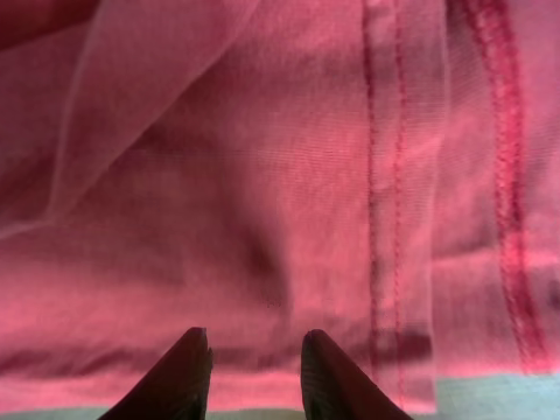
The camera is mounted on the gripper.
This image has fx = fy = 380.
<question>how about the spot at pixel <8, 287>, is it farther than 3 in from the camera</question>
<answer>Yes.</answer>
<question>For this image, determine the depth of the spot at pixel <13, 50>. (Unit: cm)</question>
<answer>7.9 cm.</answer>
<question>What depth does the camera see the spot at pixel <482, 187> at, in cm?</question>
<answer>9.1 cm.</answer>
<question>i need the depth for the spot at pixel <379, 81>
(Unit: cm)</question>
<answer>8.1 cm.</answer>
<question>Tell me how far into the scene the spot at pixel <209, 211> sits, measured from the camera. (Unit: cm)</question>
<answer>9.4 cm.</answer>
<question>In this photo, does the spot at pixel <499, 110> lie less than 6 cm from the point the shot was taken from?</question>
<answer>No.</answer>
